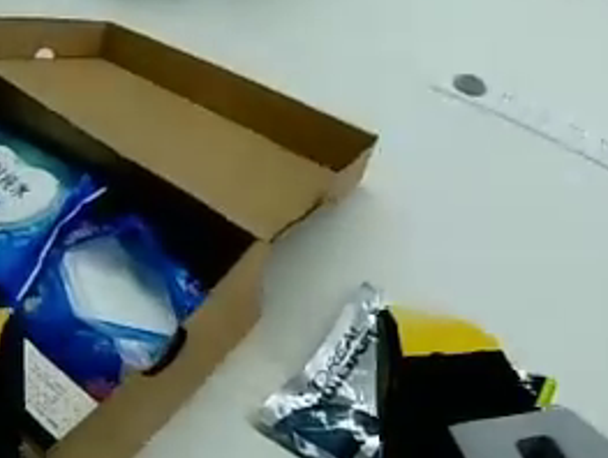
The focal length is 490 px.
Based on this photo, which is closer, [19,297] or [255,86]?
[19,297]

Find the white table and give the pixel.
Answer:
(565, 250)

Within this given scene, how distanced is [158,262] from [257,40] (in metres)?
0.349

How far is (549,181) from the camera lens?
412mm

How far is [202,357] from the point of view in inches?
9.94

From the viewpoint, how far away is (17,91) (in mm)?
304

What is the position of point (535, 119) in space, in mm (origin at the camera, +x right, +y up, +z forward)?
(248, 98, 467)

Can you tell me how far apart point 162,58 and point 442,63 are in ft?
1.016

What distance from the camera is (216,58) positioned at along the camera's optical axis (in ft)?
1.619

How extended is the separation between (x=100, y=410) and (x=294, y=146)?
26.2 cm

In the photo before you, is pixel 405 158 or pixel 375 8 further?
pixel 375 8

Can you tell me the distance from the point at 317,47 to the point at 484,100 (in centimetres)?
19.6

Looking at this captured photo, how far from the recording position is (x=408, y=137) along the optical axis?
43.6 centimetres

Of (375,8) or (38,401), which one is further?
(375,8)

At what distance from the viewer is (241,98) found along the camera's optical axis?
0.394 meters

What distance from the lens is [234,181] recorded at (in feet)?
0.982

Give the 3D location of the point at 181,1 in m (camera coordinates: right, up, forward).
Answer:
(-0.156, 0.297, 0.574)

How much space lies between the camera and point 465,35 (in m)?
0.564
